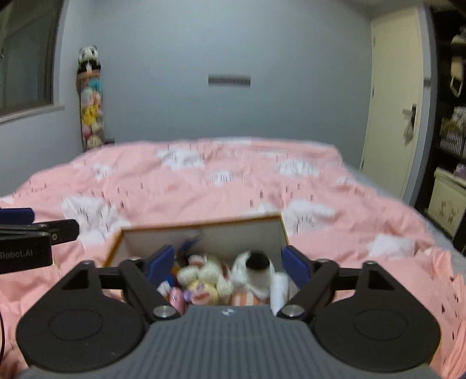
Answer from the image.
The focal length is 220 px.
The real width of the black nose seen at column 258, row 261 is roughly 3.3 cm.
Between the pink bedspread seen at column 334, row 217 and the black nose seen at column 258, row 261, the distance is 27.3 cm.
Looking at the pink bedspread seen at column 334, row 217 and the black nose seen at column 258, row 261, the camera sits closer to the black nose.
